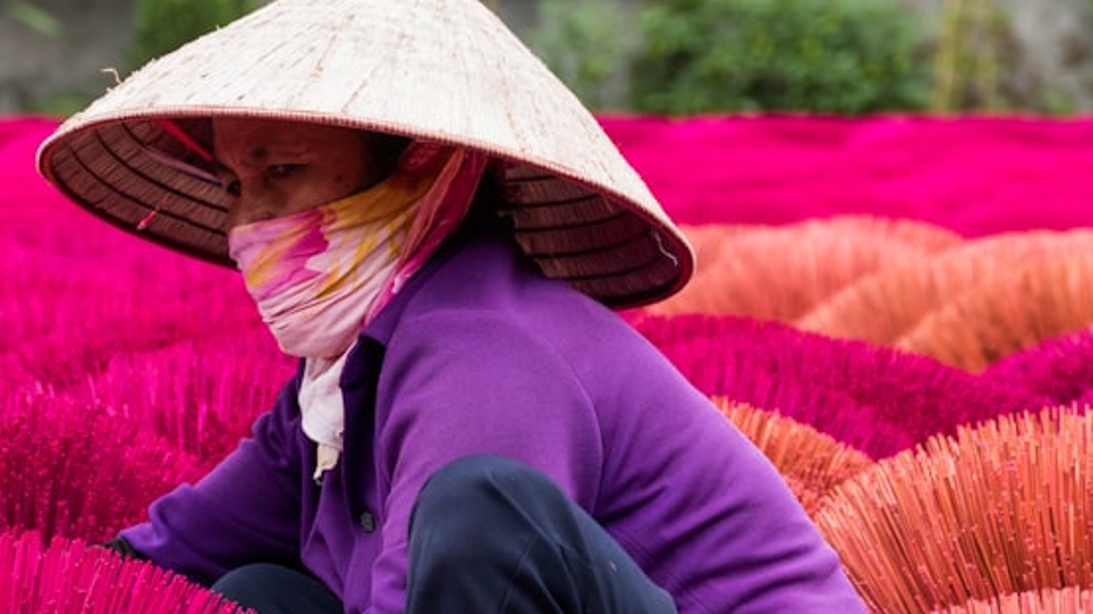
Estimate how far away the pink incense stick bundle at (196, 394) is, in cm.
401.5
